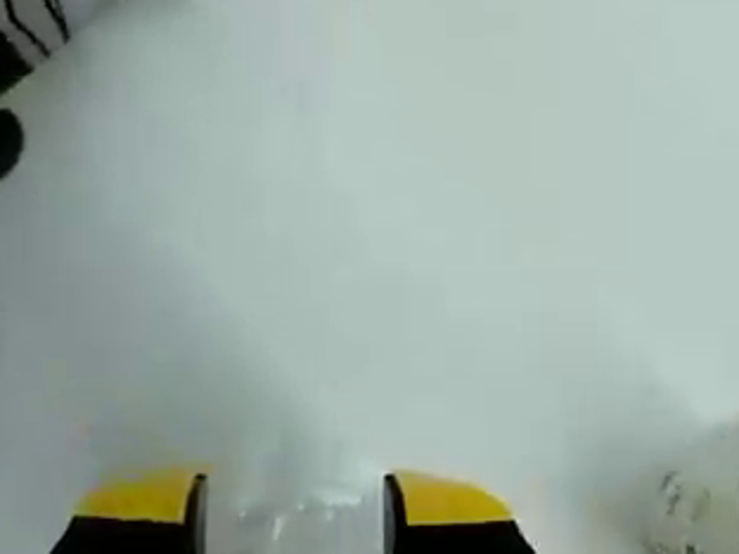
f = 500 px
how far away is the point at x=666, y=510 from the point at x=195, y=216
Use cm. 22.8
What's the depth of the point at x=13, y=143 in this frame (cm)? 25.7
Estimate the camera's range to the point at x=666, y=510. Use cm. 12.9
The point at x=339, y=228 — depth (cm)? 21.1
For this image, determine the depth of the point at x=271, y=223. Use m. 0.216
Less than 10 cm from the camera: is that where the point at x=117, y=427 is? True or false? False.
